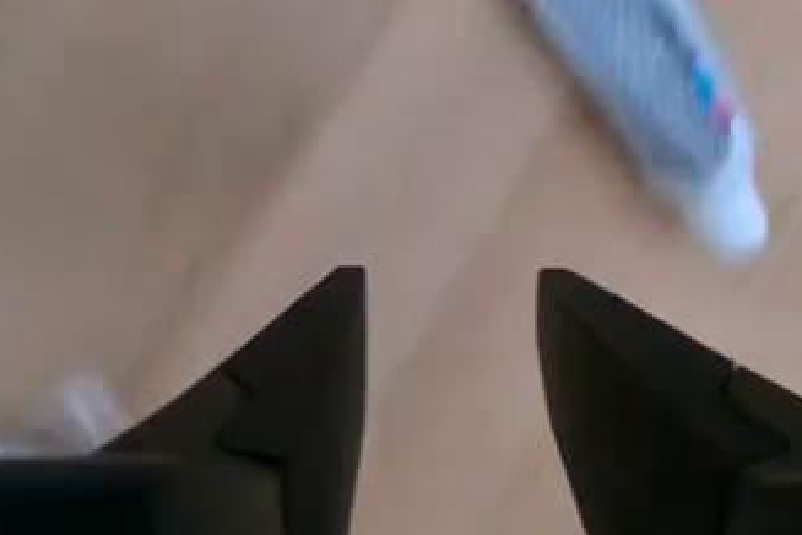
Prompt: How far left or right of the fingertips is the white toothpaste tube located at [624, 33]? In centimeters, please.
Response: Right by 3.8 centimeters.

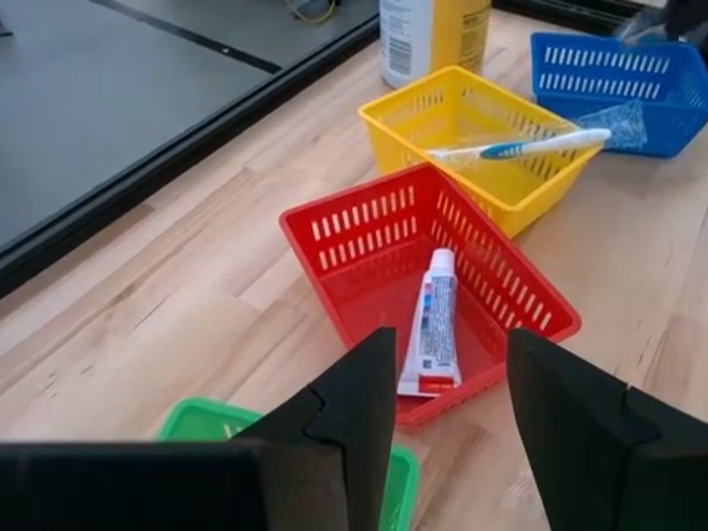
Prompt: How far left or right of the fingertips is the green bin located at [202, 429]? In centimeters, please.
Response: Left by 10.3 centimeters.

